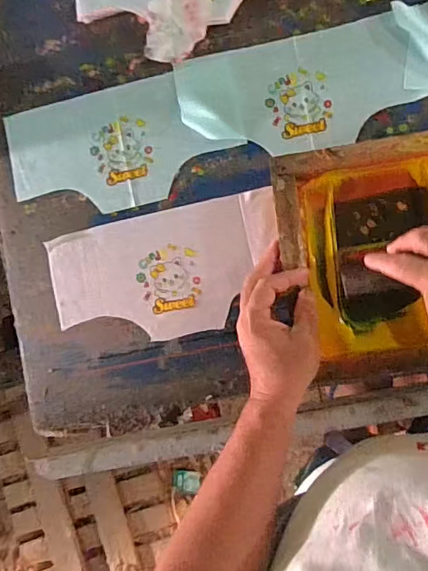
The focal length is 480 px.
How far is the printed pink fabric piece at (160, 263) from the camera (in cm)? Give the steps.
Edge pixels: (52, 286), (278, 235)
Actual size ~ 28.3 cm
Size in pixels = sqrt((278 - 52)**2 + (286 - 235)**2) = 232 px
Depth = focal length * actual size / size in pixels = 480 * 28.3 / 232 = 58.6 cm
